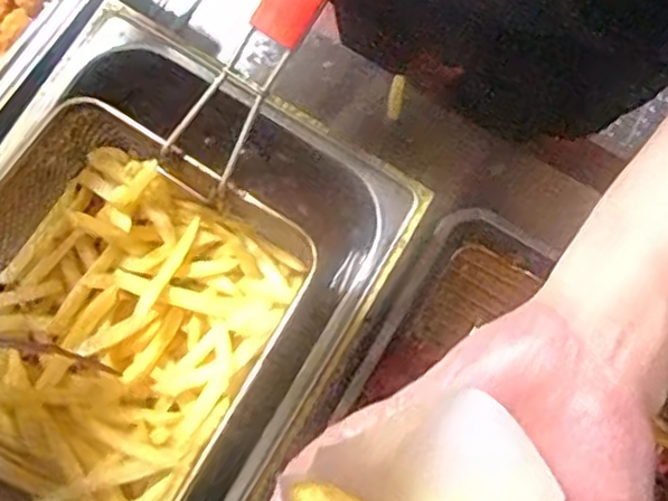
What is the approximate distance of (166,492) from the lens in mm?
471

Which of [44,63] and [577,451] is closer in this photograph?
[577,451]

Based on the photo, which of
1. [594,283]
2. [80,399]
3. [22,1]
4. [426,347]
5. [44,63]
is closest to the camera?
[594,283]

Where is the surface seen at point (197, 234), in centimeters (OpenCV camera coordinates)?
(-9.3, -1.3, 50.6)

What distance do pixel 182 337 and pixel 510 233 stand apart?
1.055 feet

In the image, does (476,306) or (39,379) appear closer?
(39,379)

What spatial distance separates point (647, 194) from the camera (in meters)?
0.327

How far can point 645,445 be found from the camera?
30.2 cm

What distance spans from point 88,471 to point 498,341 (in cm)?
27.9

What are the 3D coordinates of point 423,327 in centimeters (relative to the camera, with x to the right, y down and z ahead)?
(8.1, 6.5, 68.2)

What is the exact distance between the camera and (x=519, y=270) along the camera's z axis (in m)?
0.676

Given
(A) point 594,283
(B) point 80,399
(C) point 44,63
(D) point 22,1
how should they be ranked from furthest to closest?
(D) point 22,1 → (C) point 44,63 → (B) point 80,399 → (A) point 594,283

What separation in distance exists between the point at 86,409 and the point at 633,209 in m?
0.345

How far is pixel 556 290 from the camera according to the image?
0.322 m

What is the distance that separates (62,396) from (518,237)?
413mm

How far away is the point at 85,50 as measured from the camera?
518 mm

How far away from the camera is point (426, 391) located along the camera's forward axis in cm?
31.6

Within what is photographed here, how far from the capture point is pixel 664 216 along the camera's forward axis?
1.045 feet

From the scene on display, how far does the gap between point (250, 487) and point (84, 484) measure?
0.106m

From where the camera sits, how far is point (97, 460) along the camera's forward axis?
0.470 meters

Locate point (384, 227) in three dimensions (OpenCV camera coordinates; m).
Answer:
(0.036, -0.018, 0.519)

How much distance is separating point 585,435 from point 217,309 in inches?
10.63
